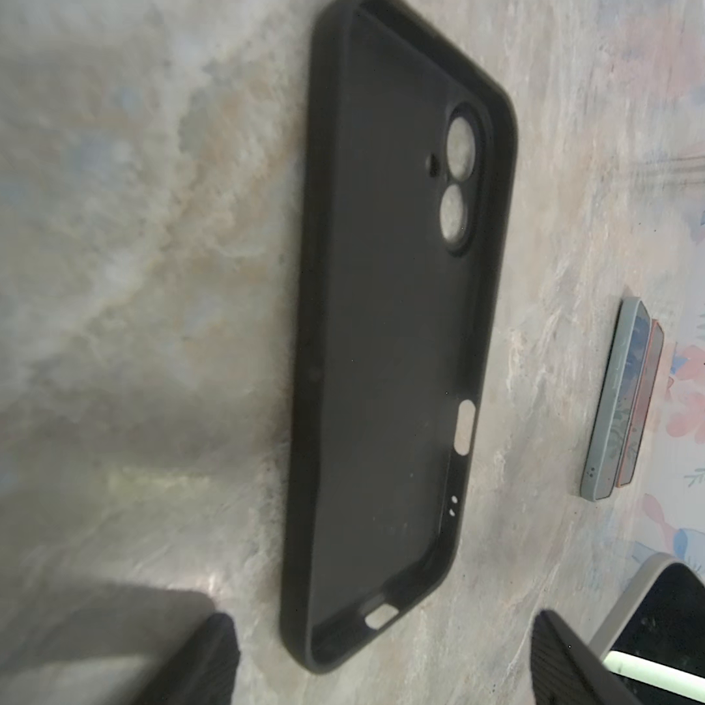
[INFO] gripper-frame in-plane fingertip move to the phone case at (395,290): 0.5 cm to the right / 5.5 cm up
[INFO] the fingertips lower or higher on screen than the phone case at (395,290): lower
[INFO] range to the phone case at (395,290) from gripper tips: 7.9 cm
